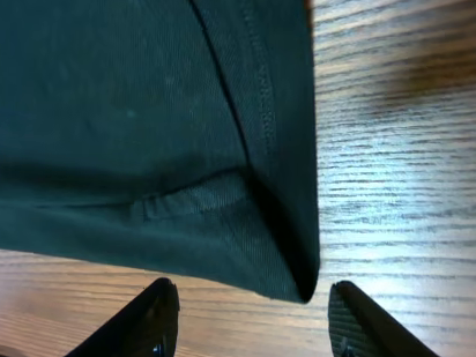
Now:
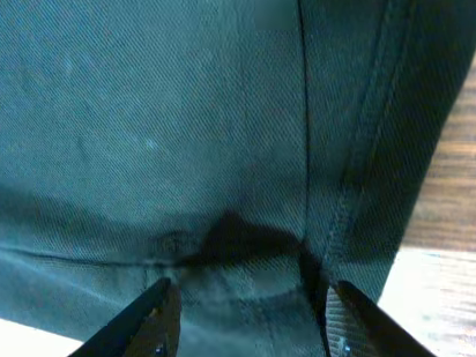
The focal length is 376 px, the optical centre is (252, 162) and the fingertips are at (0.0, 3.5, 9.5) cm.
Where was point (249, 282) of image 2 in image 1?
[211, 197]
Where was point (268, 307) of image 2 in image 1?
[227, 212]
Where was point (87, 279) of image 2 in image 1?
[111, 217]
